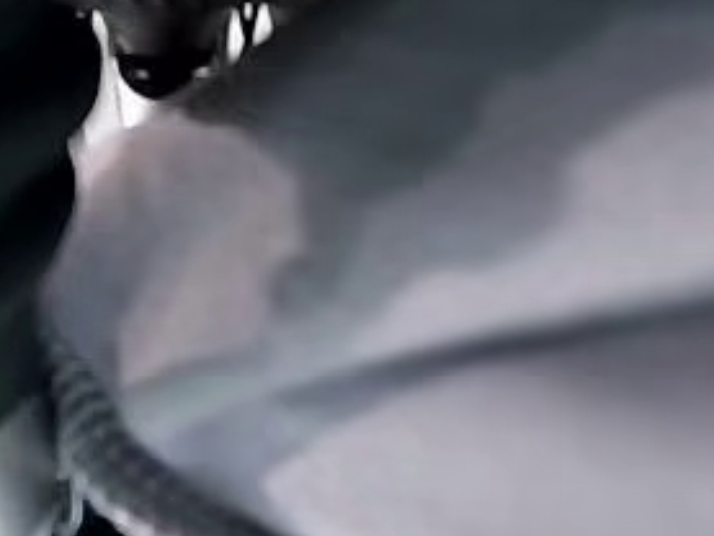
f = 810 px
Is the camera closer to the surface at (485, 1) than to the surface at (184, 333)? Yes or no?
yes
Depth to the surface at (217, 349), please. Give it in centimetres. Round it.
10 centimetres
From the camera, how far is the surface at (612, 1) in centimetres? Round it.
9 centimetres
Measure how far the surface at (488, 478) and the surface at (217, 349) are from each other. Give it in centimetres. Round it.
4 centimetres
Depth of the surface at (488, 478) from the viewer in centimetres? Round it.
10 centimetres
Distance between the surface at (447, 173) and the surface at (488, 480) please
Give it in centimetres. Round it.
4 centimetres
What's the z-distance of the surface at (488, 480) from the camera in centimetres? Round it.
10 centimetres
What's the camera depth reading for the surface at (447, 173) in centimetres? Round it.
10 centimetres
